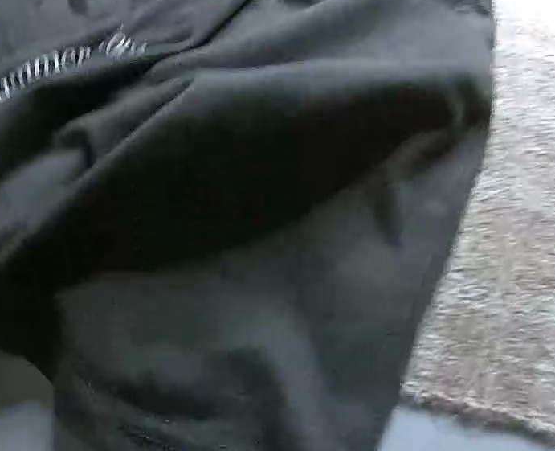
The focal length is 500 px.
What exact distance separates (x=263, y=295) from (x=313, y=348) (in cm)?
2.3

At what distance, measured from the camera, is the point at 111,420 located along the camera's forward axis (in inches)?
5.63

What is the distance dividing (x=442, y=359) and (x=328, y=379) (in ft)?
0.122

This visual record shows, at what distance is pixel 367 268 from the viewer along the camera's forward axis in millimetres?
155

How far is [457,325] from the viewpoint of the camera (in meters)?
0.148

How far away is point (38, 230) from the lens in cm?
15.6

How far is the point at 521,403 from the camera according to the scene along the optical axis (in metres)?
0.133

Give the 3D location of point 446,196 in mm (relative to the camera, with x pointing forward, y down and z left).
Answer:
(166, -12, -59)

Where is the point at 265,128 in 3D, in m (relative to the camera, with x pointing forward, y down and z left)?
(0.158, -0.032, 0.004)

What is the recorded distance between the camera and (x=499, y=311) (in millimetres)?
148

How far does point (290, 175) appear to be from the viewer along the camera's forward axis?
0.536 feet

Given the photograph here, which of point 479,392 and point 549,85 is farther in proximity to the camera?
point 549,85

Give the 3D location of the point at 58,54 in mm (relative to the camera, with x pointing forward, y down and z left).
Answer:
(227, -94, 109)

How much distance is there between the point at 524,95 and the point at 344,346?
5.32 inches

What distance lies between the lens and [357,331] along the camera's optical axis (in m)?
0.146

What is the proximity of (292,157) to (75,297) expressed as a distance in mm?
88

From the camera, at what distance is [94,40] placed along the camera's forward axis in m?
0.229

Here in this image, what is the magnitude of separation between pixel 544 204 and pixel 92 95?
181 millimetres

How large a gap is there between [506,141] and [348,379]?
112 millimetres
